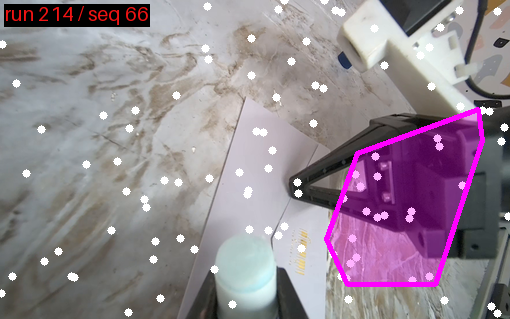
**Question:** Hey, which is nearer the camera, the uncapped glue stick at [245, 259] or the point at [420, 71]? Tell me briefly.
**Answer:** Going with the uncapped glue stick at [245, 259].

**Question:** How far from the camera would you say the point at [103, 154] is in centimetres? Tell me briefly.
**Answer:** About 11 cm.

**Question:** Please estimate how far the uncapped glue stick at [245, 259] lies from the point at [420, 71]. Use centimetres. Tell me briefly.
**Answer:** About 13 cm apart.

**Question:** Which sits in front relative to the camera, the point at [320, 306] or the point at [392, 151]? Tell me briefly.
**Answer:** The point at [392, 151] is closer to the camera.

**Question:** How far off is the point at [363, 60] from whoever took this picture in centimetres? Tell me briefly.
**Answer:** It's roughly 12 cm from the lens.

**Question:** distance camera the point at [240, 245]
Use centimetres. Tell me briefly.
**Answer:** It's about 7 cm away.

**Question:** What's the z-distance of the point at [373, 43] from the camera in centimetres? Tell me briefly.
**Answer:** It's about 12 cm away.

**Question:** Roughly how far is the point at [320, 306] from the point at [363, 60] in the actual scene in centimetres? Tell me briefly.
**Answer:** It comes to 17 cm.

